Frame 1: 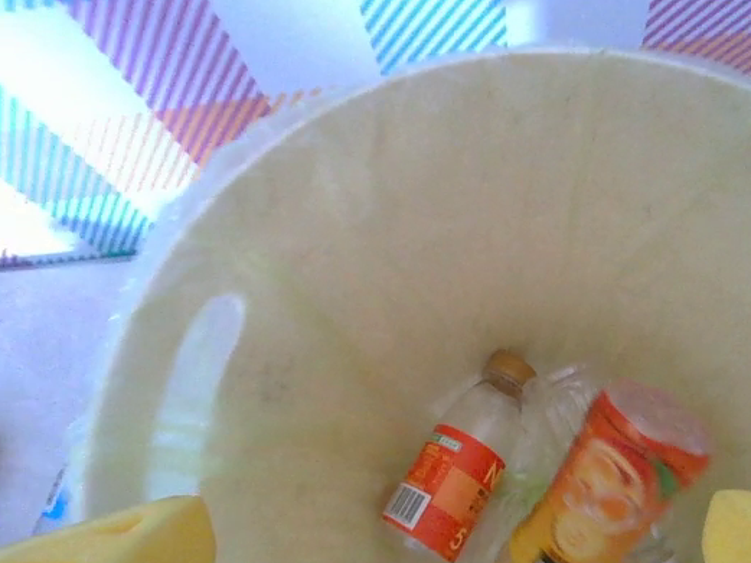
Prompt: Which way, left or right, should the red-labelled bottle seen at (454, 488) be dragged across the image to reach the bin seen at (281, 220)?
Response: Left

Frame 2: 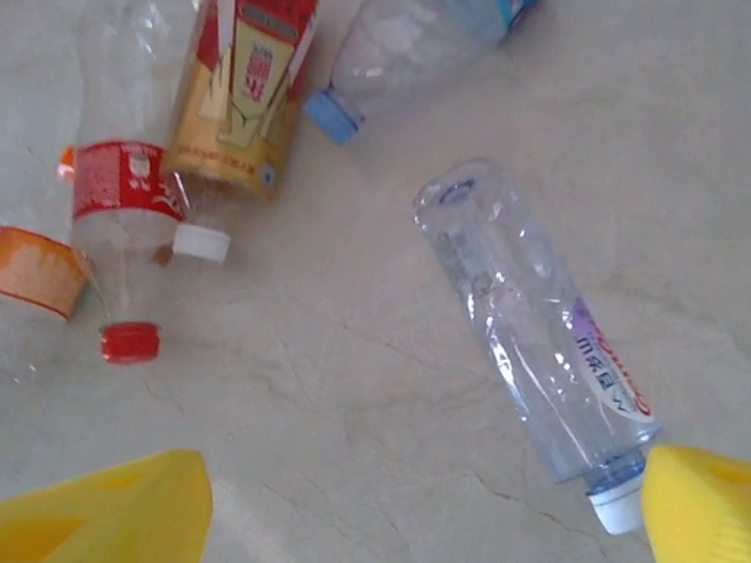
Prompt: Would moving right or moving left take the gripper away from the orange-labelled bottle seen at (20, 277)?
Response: Right

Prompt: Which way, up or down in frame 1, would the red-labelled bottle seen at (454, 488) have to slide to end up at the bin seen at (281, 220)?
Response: Up

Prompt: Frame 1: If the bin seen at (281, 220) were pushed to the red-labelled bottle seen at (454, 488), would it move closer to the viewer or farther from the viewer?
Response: Farther

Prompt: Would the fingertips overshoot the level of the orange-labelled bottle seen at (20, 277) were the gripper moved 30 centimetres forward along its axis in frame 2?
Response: Yes

